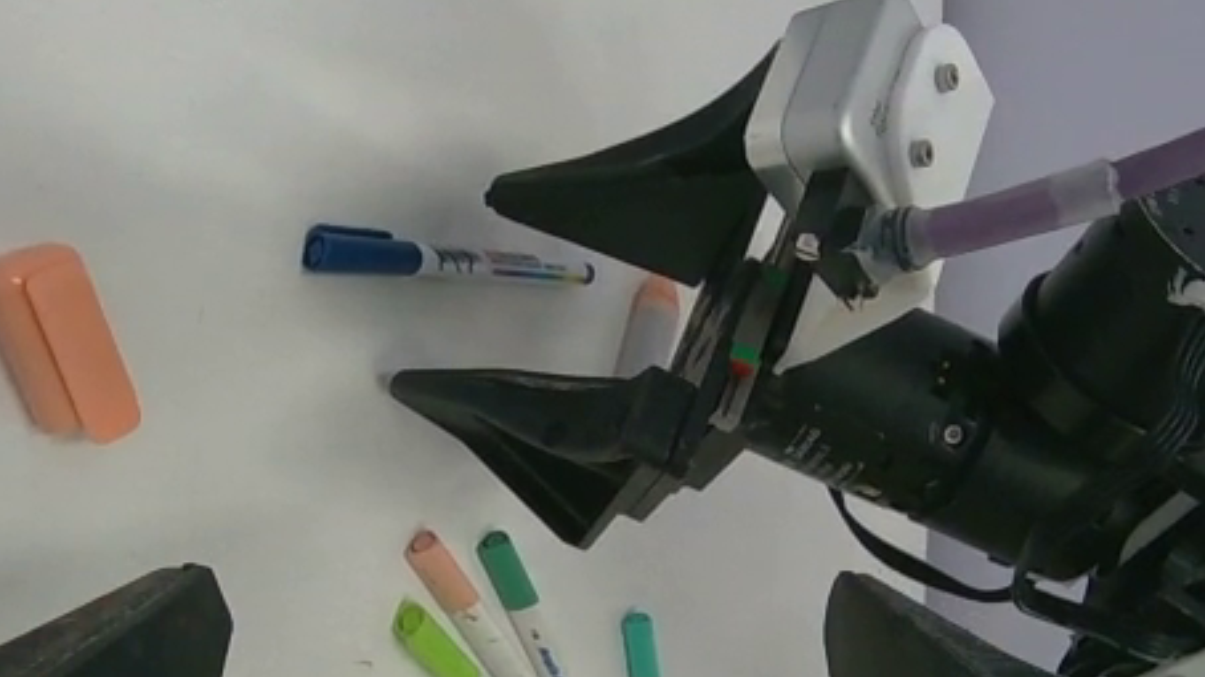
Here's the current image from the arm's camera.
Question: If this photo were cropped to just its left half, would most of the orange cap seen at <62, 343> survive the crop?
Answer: yes

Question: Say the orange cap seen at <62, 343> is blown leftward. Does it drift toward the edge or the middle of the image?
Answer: the edge

